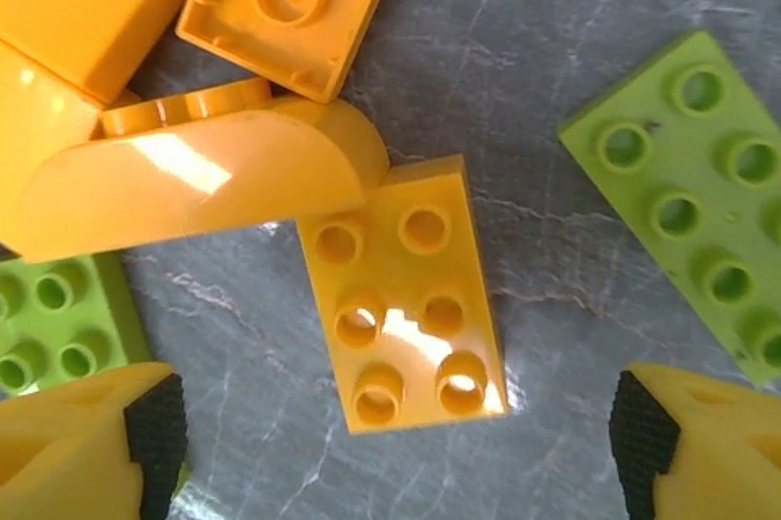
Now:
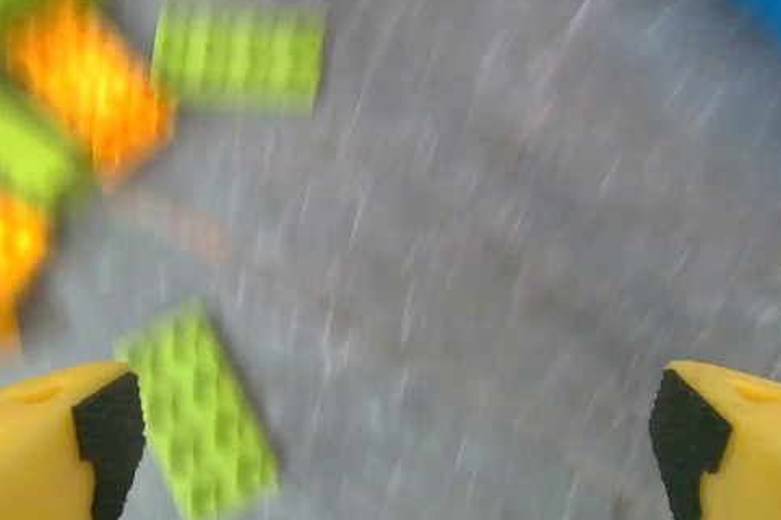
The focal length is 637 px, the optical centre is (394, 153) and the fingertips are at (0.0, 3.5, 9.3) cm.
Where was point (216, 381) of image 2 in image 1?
[764, 145]
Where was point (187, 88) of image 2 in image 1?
out of view
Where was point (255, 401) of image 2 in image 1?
out of view
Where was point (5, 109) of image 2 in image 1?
out of view
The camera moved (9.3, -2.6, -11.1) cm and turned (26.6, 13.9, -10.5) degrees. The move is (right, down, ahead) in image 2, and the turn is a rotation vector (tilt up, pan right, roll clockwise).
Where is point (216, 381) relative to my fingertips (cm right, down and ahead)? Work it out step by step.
In image 1: (764, 145)
Lens distortion: small
With the camera's turn undone = (764, 145) rotated by (-26.6, -13.9, 10.5) degrees = (579, 504)
Parallax in x = 579 - 216 = 363 px
Pixels from centre = 579 - 394 = 185 px
Depth = (focal length × move right - pixels from centre × move ahead) / parallax = (637 × 9.3 - 185 × (-11.1)) / 363 = (5924.1 - (-2053.5)) / 363 = 7977.6 / 363 = 22.0 cm
Right of the camera = (x - centre x) × depth / focal length = (216 - 394) × 22.0 / 637 = -6.1 cm
Down from the camera = (y - centre y) × depth / focal length = (381 - 153) × 22.0 / 637 = 7.9 cm
From the fingertips = (right, down, depth) - fingertips = (-6.1, 7.9, 22.0) - (0.0, 3.5, 9.3) = (-6.1, 4.4, 12.7) cm
Would the fingertips close on that exact spot? no
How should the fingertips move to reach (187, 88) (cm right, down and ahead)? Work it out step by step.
In image 1: out of view, so can't triangulate
Depth ≈ 24.2 cm
Right of the camera = (x - centre x) × depth / focal length = (187 - 394) × 24.2 / 637 = -7.9 cm
Down from the camera = (y - centre y) × depth / focal length = (88 - 153) × 24.2 / 637 = -2.5 cm
From the fingertips = (right, down, depth) - fingertips = (-7.9, -2.5, 24.2) - (0.0, 3.5, 9.3) = (-7.9, -6.0, 14.9) cm
Would the fingertips close on that exact spot? no
